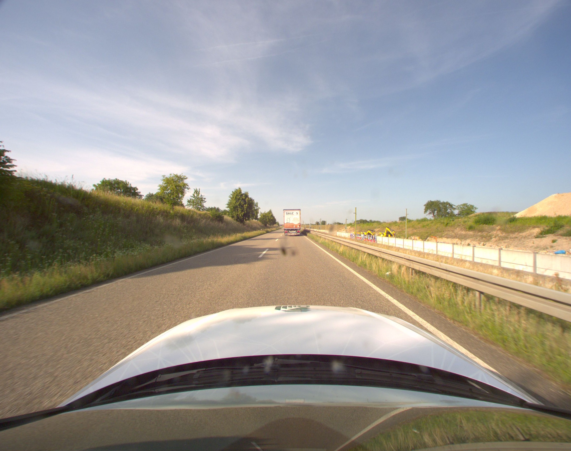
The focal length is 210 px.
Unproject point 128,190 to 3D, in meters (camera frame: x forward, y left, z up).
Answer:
(68.60, 51.51, 10.61)

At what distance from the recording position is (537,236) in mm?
39090

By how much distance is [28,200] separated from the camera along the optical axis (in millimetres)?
10010

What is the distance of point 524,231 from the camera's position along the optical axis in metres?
43.1

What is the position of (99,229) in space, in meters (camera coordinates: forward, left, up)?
(11.40, 10.15, -0.30)

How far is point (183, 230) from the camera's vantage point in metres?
19.4

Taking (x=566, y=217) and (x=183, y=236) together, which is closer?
(x=183, y=236)

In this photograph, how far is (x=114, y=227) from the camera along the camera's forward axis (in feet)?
41.0

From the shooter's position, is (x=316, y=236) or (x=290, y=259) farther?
(x=316, y=236)

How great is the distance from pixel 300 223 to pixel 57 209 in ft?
81.0

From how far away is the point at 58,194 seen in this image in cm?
1149

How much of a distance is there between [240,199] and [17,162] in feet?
129

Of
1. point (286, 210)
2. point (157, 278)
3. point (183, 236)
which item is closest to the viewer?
point (157, 278)

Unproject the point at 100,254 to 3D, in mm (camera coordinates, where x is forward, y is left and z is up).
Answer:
(9775, 8643, -1340)

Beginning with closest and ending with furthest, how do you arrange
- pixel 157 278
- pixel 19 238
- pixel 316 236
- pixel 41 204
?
pixel 157 278 < pixel 19 238 < pixel 41 204 < pixel 316 236

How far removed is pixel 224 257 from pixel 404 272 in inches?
328

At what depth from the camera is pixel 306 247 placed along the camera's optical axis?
50.8 ft

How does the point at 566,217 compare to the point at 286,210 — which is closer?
the point at 286,210

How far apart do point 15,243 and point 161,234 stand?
856cm

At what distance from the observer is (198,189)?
73212 millimetres

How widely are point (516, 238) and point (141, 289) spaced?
200 feet

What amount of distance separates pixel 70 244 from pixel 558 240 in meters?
60.3

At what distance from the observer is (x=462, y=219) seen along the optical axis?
2293 inches
